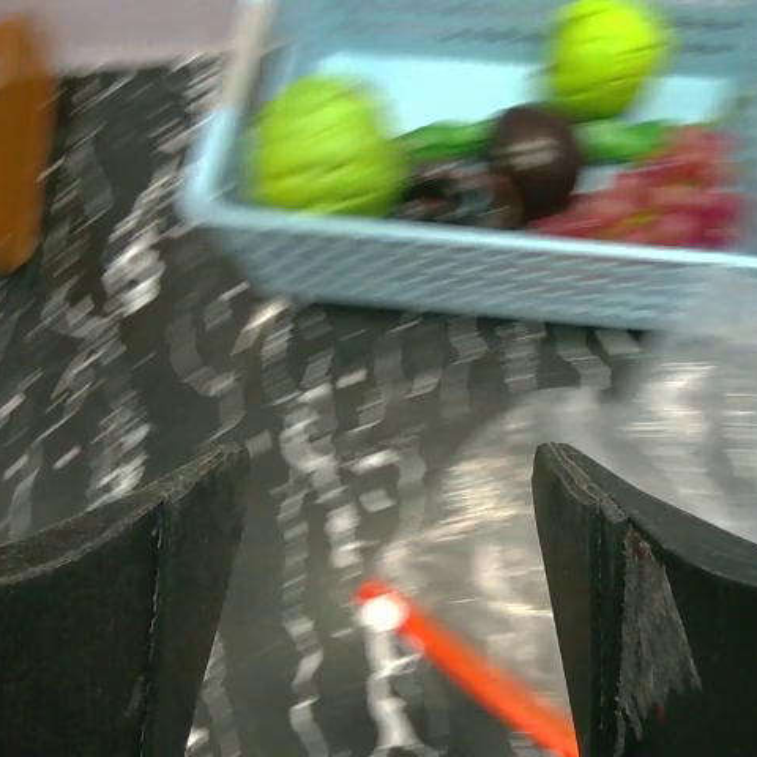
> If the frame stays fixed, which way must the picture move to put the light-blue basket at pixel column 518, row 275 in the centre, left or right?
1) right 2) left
2) left
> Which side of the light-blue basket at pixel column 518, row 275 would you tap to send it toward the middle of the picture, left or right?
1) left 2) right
2) right
